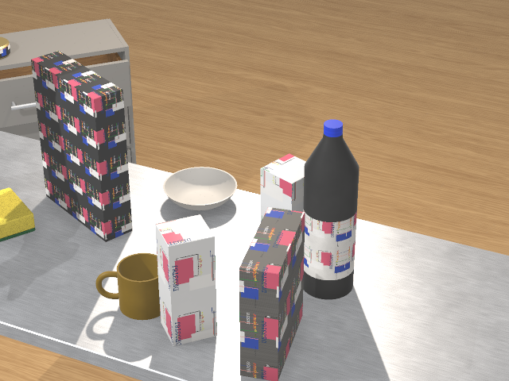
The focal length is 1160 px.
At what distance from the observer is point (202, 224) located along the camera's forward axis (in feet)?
5.880

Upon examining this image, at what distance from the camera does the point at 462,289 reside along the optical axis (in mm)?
1970

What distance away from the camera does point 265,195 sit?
194.7cm

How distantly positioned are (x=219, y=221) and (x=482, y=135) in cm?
235.2

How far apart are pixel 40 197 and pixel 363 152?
7.005 feet

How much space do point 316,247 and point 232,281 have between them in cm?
17.9

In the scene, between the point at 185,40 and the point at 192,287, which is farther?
the point at 185,40

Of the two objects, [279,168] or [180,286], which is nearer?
[180,286]

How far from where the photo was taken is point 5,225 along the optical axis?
2085 mm

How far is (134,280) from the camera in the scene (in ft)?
6.112

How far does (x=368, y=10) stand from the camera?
5313 mm

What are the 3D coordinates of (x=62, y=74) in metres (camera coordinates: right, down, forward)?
(-0.335, -0.203, 2.024)

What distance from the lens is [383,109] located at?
4478 millimetres

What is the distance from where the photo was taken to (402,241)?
209.3 cm

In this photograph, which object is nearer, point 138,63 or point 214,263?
point 214,263

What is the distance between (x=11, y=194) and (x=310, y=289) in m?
0.608

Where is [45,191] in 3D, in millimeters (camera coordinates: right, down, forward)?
(-403, 2, 2243)
